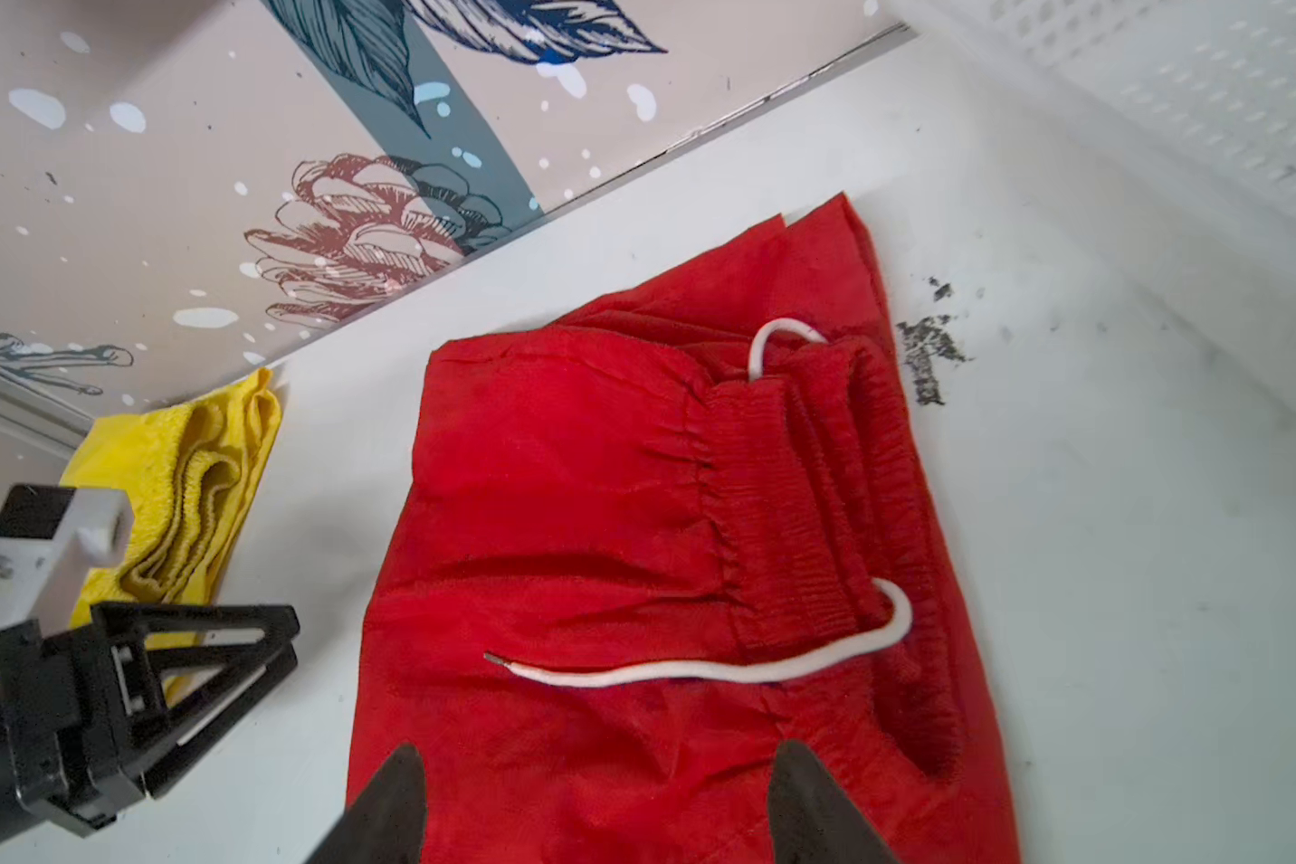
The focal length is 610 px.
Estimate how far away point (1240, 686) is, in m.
0.187
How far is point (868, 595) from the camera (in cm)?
22.5
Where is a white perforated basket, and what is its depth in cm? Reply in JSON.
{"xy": [1233, 33], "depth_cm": 27.7}
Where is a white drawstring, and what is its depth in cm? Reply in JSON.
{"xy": [865, 643], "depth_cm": 21.5}
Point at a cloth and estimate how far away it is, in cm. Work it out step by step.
Location: (653, 507)
Opposite edges: (353, 738), (954, 580)
Apparent span = sqrt((954 - 353)^2 + (738 - 580)^2) = 621 px
Actual span: about 27.9 cm
Depth = focal length * actual span / apparent span = 610 * 27.9 / 621 = 27.4 cm
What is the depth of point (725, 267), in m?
0.342
